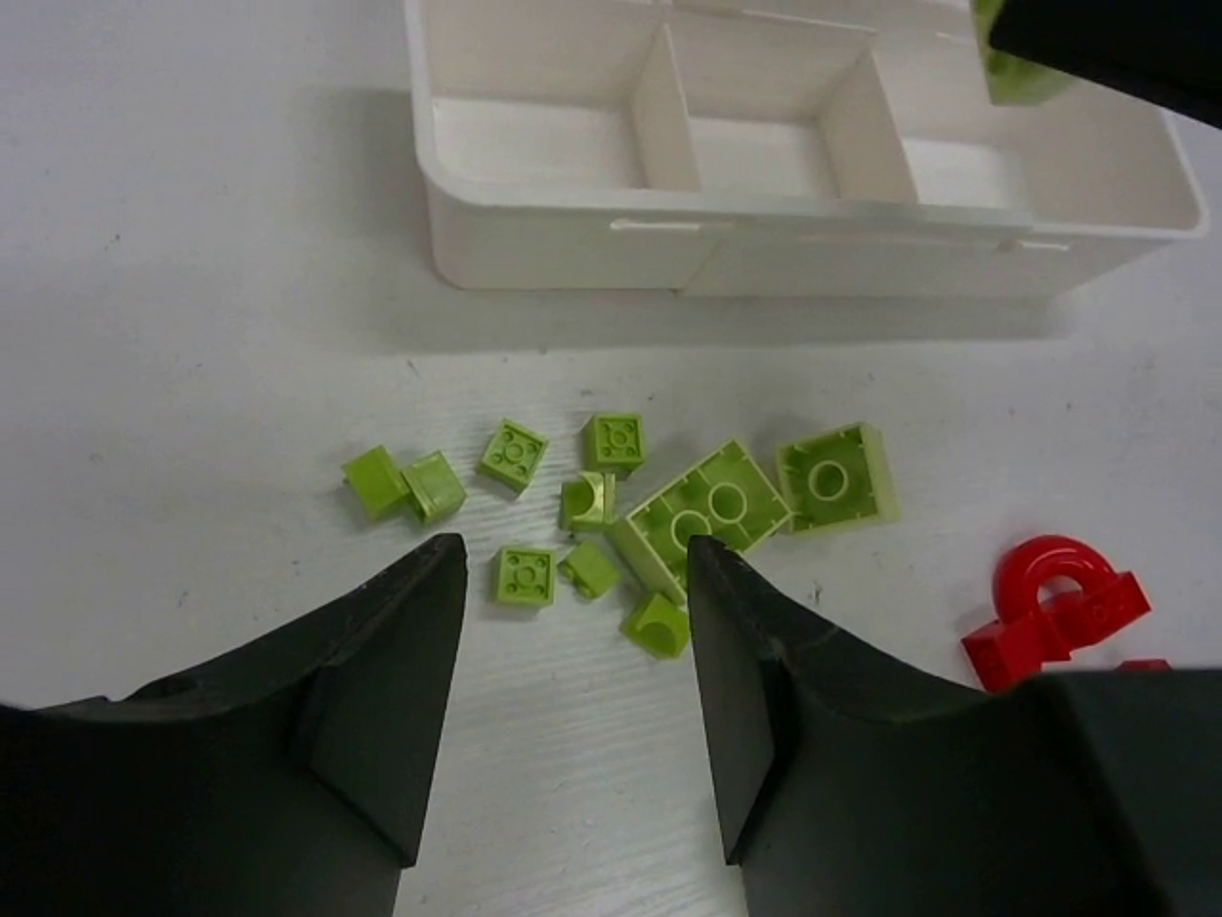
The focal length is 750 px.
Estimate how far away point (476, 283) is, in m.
0.240
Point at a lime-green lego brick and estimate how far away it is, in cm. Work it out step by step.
Location: (837, 488)
Edges: (824, 436), (847, 529)
Apparent size = √((847 − 824)² + (529 − 436)²) = 96 px
True size ≈ 3.2 cm
Distance from the camera = focal length × true size / apparent size = 750 × 3.2 / 96 = 25.0 cm
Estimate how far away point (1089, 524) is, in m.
0.301
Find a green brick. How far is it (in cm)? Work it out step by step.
Location: (722, 497)
Edges: (637, 572), (764, 474)
Apparent size = √((764 − 637)² + (572 − 474)²) = 160 px
True size ≈ 5.1 cm
Distance from the camera = focal length × true size / apparent size = 750 × 5.1 / 160 = 23.9 cm
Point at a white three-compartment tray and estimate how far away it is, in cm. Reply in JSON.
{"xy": [770, 132], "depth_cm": 30.3}
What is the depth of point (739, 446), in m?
0.235
